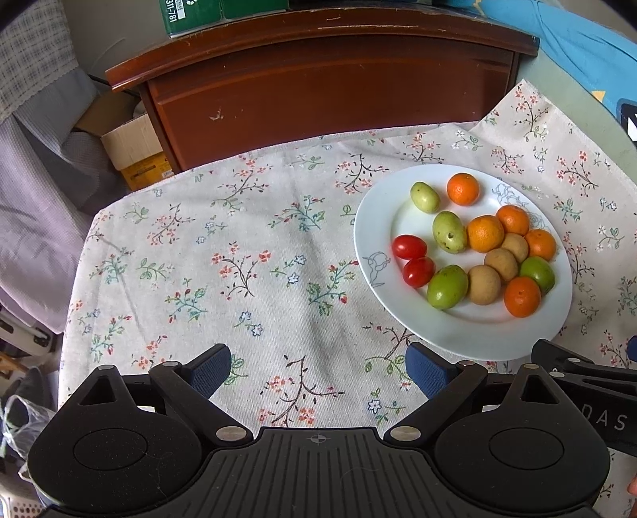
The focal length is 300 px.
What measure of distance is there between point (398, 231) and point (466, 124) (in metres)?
0.225

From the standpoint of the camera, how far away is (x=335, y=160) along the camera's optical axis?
0.977 feet

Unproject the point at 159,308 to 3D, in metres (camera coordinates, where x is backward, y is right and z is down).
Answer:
(-0.227, -0.137, 0.028)

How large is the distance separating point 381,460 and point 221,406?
0.522 ft

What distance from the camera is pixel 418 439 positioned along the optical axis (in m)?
0.058

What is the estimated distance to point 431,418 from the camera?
6.5cm

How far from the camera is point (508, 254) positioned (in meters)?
0.196

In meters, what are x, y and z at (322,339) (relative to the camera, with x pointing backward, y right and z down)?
(-0.203, 0.002, 0.044)

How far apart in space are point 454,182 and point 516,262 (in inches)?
3.79

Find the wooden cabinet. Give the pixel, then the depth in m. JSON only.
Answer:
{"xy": [318, 80], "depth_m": 0.261}

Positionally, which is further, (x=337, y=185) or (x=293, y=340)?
(x=337, y=185)

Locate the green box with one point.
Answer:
[191, 16]

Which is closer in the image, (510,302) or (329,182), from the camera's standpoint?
(510,302)

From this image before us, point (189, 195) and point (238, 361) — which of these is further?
point (189, 195)

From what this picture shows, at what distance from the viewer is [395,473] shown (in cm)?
4.8

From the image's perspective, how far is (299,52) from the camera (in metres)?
0.229

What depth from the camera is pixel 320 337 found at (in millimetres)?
204

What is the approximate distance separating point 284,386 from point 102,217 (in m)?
0.307

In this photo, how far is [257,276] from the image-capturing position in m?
0.236
